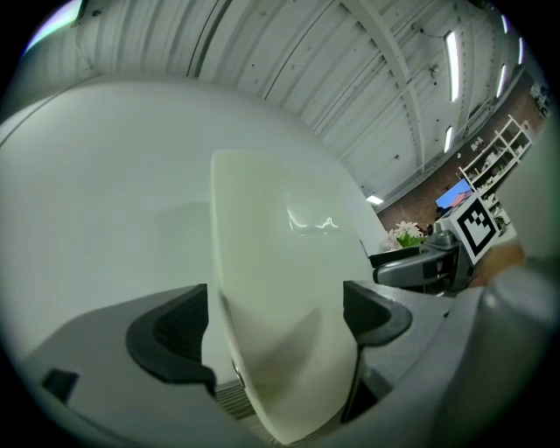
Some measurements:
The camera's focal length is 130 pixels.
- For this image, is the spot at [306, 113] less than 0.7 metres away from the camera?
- nope
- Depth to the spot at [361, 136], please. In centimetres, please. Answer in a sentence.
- The z-distance from the camera to the spot at [361, 136] is 184.4 centimetres.
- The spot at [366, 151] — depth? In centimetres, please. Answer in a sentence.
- Looking through the camera, the spot at [366, 151] is about 215.6 centimetres away.
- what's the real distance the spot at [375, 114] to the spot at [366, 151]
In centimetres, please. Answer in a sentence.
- The distance of the spot at [375, 114] from the spot at [366, 151] is about 79.2 centimetres.
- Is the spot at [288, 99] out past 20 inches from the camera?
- yep
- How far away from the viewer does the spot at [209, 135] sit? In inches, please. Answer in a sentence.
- The z-distance from the camera to the spot at [209, 135] is 13.8 inches.
